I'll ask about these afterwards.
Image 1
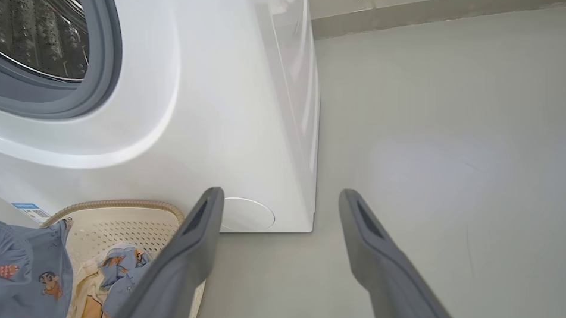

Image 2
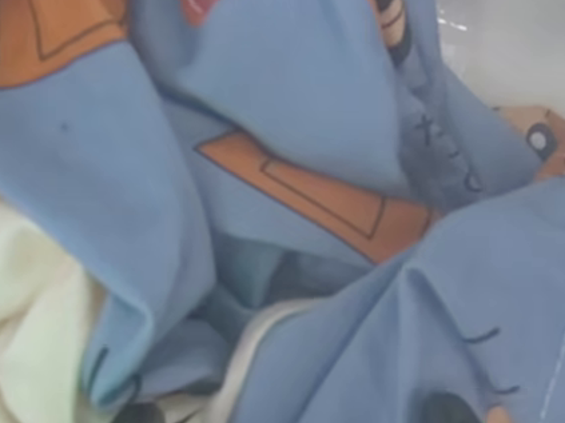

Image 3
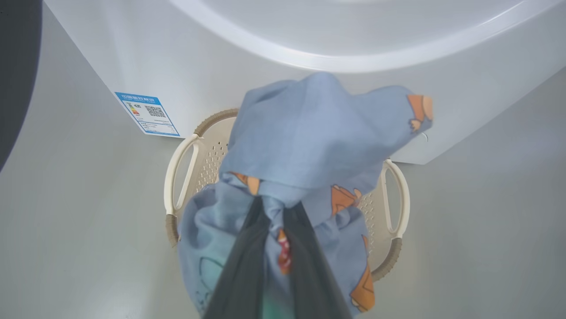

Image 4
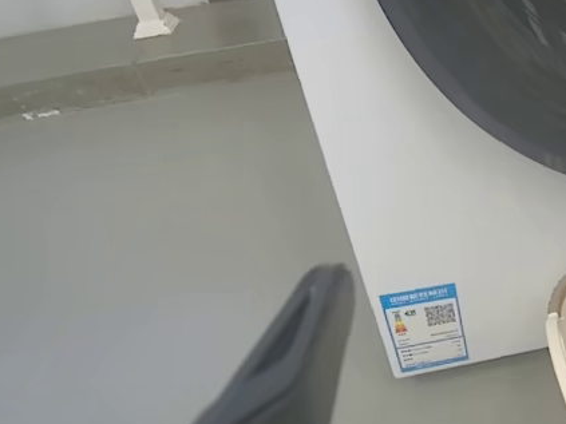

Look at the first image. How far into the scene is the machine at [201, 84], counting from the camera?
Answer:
Roughly 0.288 meters.
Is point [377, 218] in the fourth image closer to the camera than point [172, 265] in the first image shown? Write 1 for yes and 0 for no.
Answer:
0
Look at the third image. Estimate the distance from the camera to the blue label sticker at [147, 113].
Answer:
Roughly 0.361 meters.
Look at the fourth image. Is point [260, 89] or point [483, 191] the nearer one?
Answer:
Point [483, 191].
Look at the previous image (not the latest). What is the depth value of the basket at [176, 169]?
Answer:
Roughly 0.261 meters.
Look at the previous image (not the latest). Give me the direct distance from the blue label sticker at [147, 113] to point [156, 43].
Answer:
Roughly 0.155 meters.
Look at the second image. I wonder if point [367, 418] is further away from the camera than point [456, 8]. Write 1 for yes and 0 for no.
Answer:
0
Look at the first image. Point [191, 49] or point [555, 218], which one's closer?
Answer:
Point [191, 49].
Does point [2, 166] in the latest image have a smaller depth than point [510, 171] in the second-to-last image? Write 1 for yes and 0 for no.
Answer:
0
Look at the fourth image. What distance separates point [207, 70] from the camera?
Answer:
Roughly 1.259 meters.
